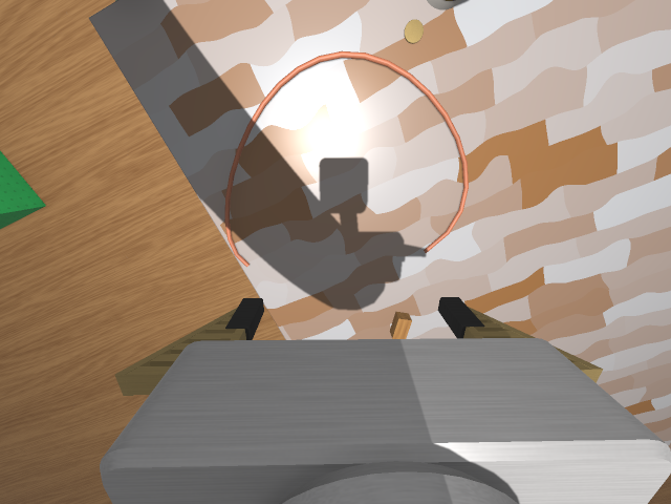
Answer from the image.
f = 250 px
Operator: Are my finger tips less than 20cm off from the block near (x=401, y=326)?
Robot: nope
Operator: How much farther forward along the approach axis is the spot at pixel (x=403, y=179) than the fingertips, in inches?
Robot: 8.1in
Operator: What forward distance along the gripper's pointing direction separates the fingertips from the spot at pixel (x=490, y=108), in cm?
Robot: 20.5cm
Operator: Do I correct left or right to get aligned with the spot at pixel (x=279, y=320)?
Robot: left
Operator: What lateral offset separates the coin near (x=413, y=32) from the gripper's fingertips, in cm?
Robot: right 7.2cm
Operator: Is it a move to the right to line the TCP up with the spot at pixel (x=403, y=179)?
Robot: yep
